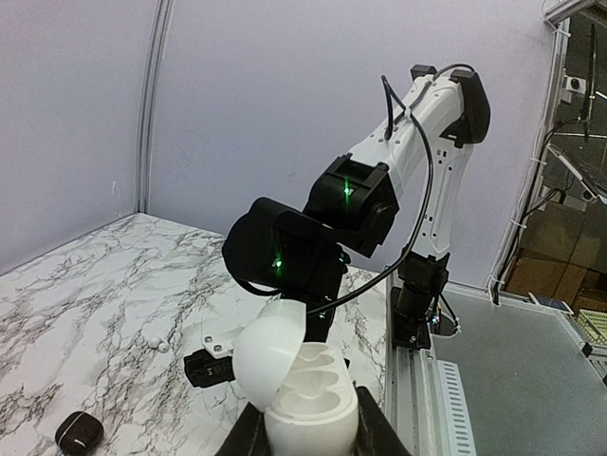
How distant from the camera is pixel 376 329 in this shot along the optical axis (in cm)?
52.8

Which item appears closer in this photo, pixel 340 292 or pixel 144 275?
pixel 144 275

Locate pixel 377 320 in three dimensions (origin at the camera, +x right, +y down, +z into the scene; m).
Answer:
(0.123, 0.154, 0.554)

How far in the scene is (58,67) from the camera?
46.5 centimetres

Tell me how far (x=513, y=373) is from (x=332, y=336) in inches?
13.18

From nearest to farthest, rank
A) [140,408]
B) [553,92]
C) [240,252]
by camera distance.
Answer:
[240,252], [140,408], [553,92]

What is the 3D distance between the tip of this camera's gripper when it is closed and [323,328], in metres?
0.209

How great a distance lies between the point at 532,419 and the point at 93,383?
614 mm

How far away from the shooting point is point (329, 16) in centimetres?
63.0

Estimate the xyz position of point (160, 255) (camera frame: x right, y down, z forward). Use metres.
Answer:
(-0.318, 0.044, 0.636)

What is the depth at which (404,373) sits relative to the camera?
0.434m

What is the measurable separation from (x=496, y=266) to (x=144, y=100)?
104.7 centimetres

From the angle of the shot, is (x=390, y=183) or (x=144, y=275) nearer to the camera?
(x=390, y=183)

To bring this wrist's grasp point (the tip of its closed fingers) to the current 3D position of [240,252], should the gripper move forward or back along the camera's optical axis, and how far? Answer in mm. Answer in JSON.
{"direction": "forward", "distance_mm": 167}

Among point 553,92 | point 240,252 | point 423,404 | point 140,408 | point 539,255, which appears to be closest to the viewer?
point 240,252

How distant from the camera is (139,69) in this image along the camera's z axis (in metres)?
0.716

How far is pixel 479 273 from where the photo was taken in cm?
73.1

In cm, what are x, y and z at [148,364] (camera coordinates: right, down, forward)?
(-21.1, 17.0, 36.1)

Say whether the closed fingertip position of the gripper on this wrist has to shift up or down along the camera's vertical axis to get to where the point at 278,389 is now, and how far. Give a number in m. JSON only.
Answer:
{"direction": "up", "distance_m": 0.016}

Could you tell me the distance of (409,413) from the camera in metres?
0.360

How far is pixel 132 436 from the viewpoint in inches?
10.15

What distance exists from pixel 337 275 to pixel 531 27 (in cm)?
75.1

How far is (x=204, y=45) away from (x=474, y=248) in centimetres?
86.6

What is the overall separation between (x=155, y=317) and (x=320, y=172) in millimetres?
490

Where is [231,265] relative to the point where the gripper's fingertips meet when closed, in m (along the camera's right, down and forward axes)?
(-0.066, -0.027, 0.168)

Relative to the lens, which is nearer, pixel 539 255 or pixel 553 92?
pixel 553 92

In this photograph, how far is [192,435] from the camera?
28.2 centimetres
